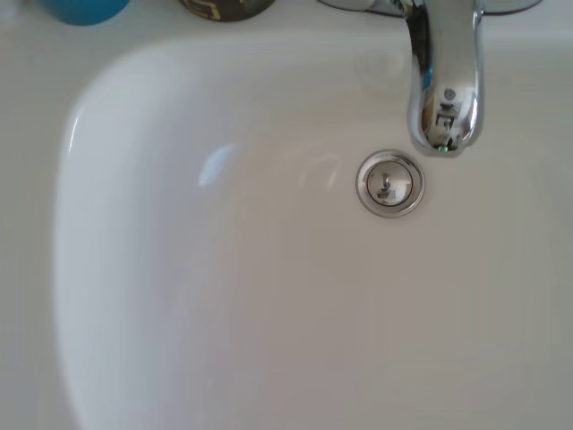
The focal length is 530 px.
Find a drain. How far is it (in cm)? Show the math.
Position in the image: (390, 184)
Opposite edges: (366, 159), (414, 207)
Span in pixels = √((414 - 366)² + (207 - 159)²) = 68 px
Actual span ≈ 5.4 cm
Distance from the camera = focal length · actual span / span in pixels = 530 · 5.4 / 68 = 42.1 cm
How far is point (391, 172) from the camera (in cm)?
43.3
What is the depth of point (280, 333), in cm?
42.6
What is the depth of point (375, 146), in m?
0.436
